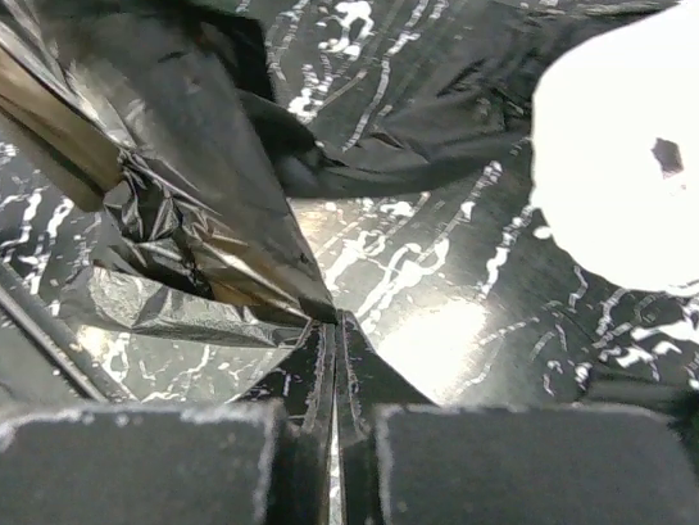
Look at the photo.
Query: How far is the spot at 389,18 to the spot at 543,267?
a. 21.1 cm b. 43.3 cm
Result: a.
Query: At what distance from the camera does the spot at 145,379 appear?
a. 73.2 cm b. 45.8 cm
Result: b.
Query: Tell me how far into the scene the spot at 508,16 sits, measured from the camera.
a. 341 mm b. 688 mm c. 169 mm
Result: a.
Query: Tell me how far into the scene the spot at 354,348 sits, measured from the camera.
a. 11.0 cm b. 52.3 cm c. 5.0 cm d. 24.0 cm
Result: a.
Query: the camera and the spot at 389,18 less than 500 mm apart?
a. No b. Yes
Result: b.
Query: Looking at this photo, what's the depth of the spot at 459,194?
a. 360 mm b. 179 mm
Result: a.
